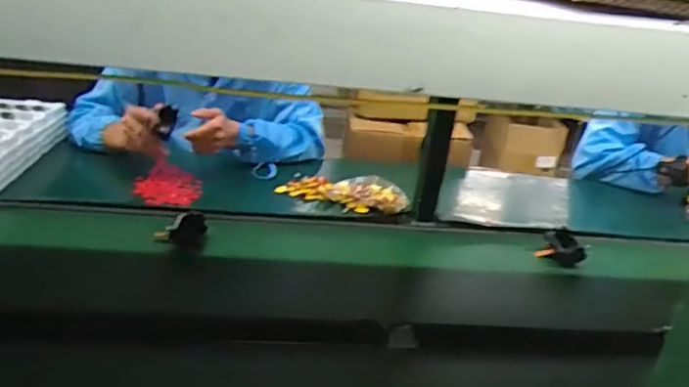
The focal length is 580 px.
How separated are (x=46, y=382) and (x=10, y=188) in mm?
418

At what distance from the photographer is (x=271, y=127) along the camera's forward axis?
4.215ft

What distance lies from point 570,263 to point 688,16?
0.733 metres

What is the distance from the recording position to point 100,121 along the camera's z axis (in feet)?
4.164

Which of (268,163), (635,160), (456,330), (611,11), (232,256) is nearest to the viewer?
(611,11)

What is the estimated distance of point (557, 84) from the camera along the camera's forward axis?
0.375 metres

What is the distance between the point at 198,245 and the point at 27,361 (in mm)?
443

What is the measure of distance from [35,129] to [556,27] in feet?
3.450

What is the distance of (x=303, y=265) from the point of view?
3.761ft

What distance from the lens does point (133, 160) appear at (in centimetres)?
127.8

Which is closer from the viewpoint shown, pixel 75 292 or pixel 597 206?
pixel 75 292

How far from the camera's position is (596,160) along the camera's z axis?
145.2 centimetres

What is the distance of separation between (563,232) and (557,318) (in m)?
0.198

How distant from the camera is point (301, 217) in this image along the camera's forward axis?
109.3 centimetres

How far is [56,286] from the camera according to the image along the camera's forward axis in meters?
1.088

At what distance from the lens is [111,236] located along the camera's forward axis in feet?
4.053

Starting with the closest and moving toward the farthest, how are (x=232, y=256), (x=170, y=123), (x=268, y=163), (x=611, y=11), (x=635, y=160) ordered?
(x=611, y=11) → (x=232, y=256) → (x=170, y=123) → (x=268, y=163) → (x=635, y=160)

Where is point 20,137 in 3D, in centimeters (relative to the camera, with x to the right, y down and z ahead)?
(-59.7, -10.3, 106.6)

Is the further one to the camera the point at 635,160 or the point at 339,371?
the point at 635,160

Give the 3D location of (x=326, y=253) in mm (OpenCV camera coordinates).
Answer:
(-36, 119, 1149)

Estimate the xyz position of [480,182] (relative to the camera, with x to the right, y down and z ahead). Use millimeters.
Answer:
(321, -27, 1373)

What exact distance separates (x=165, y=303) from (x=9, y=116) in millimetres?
504

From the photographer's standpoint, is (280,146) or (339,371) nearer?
(339,371)
